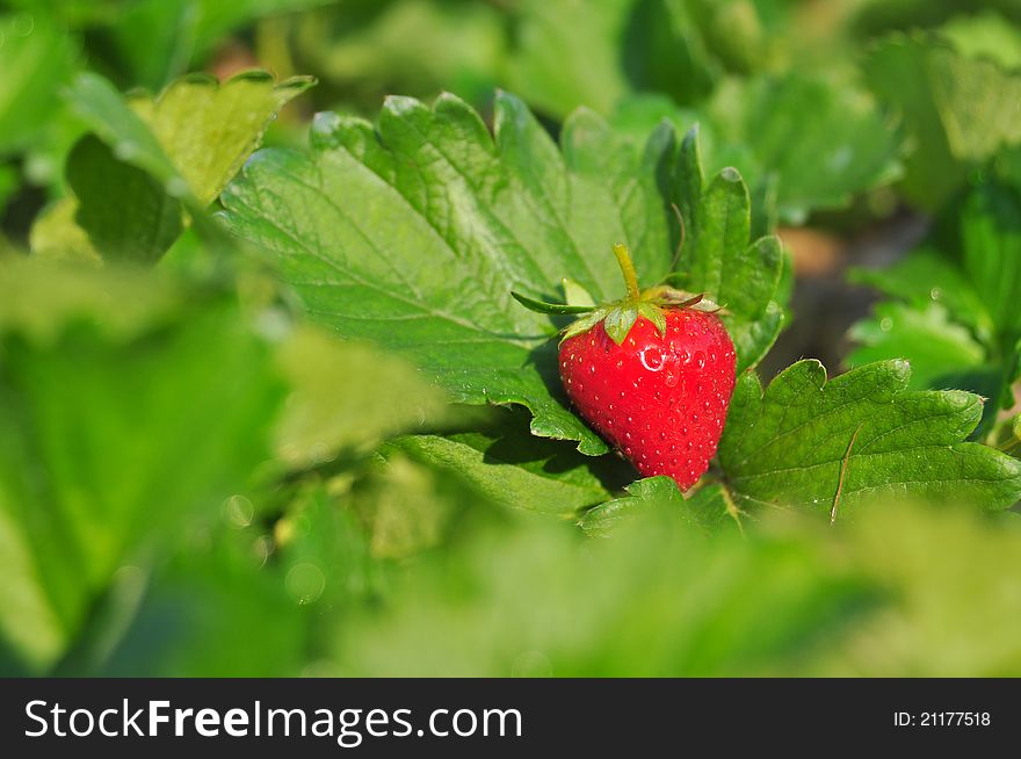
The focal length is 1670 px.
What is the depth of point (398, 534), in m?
0.24
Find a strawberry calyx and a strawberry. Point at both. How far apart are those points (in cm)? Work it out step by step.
Strawberry calyx: pixel (622, 308), depth ≈ 27.9 cm
Strawberry: pixel (650, 375), depth ≈ 27.6 cm
Gap across the image ≈ 1.2 cm
Depth gap = 27.9 - 27.6 = 0.3 cm
Total distance = √(gap across the image² + depth gap²) = √(1.2² + 0.3²) = 1.2 cm
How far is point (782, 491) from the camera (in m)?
0.28
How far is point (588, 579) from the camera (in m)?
0.20
